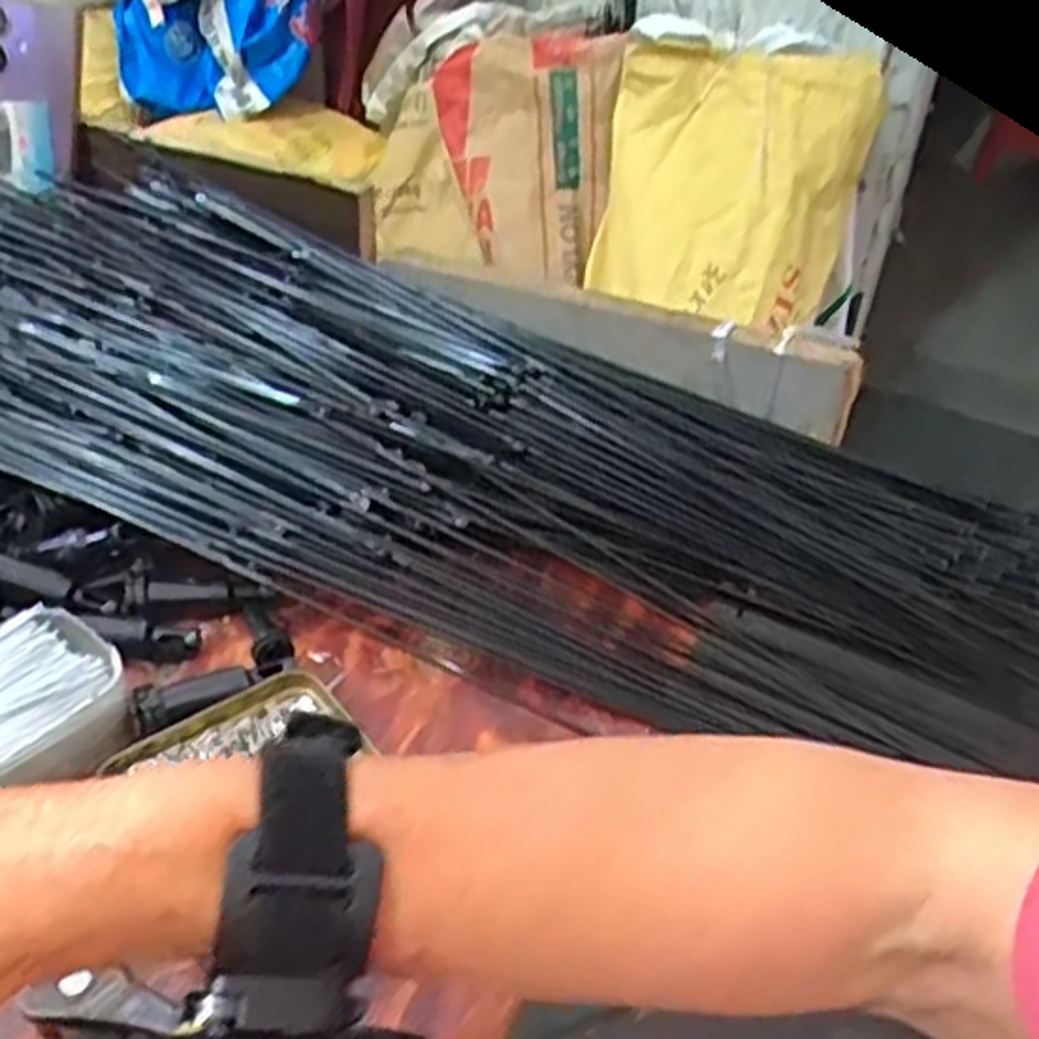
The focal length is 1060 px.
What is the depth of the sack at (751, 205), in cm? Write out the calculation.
Edges: (763, 52), (715, 322)
Physical span ≈ 37.6 cm
Apparent span = sqrt((763 - 715)^2 + (322 - 52)^2) = 274 px
Depth = focal length * physical span / apparent span = 1060 * 37.6 / 274 = 145.5 cm
